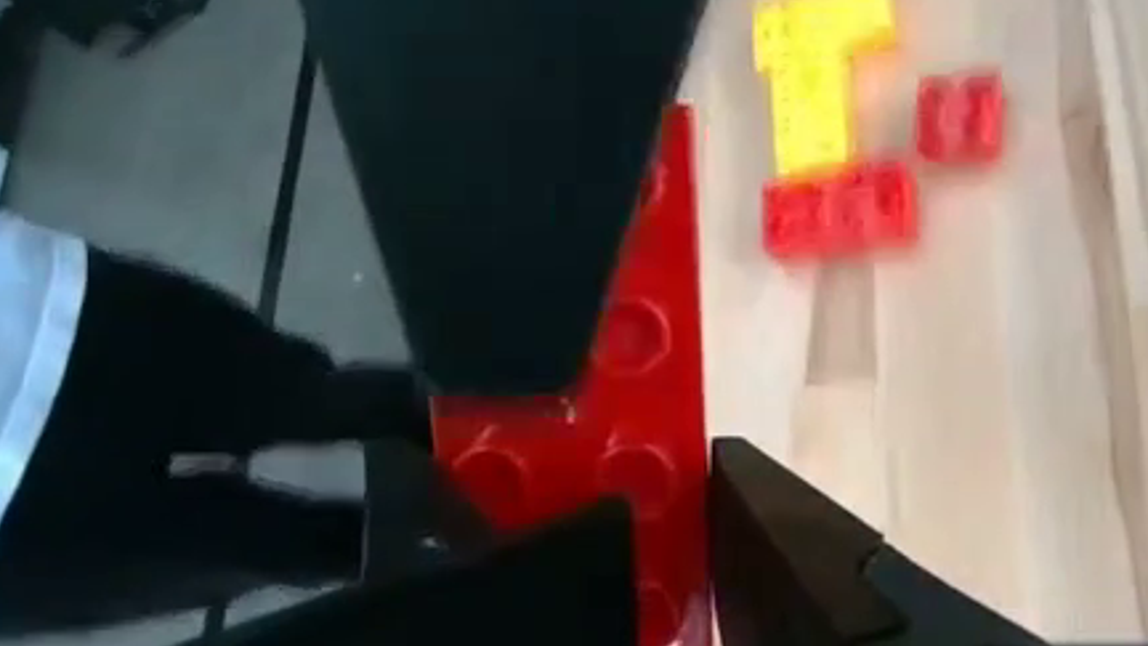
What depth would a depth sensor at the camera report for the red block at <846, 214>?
~36.4 cm
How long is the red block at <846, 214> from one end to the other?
~6.4 cm
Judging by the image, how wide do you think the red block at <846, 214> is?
~3.4 cm
